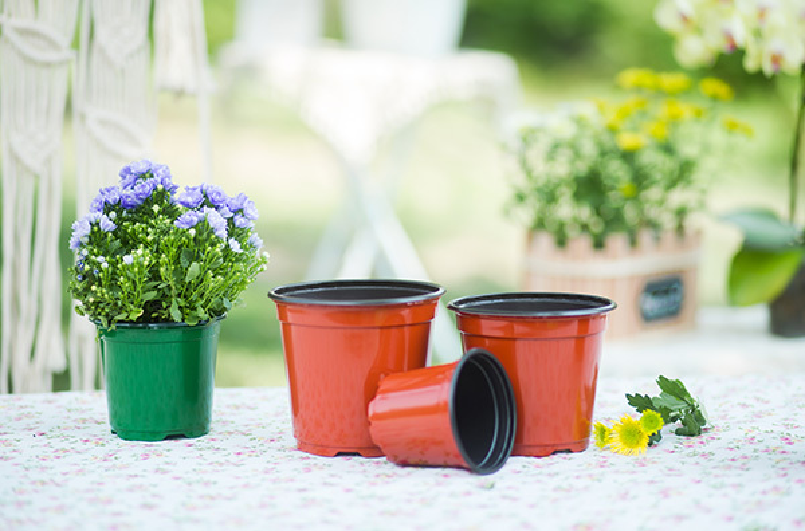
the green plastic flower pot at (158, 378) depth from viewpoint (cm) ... 115.8
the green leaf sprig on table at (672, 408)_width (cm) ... 5.3
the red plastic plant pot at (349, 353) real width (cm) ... 14.3
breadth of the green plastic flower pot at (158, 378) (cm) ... 9.5
